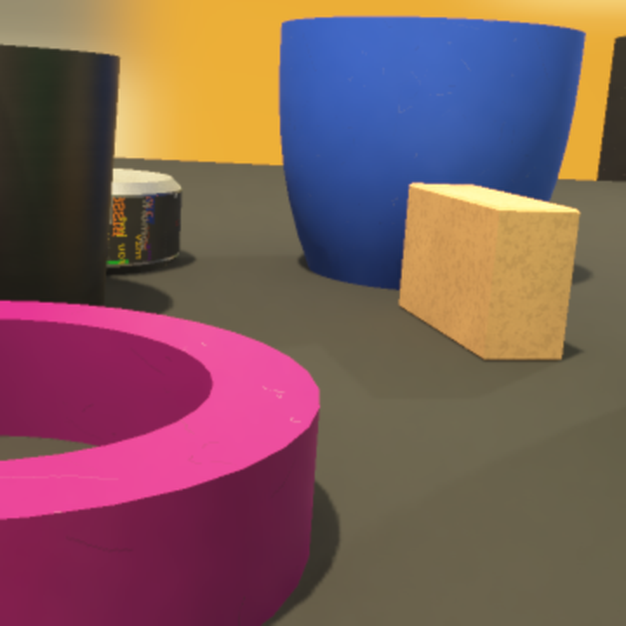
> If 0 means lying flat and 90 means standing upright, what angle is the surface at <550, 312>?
About 90°
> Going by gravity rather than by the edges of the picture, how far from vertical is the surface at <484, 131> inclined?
About 5°
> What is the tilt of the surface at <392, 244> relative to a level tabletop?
About 72°
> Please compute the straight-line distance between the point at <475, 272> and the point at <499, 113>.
About 4 inches
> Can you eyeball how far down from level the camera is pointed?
About 12°
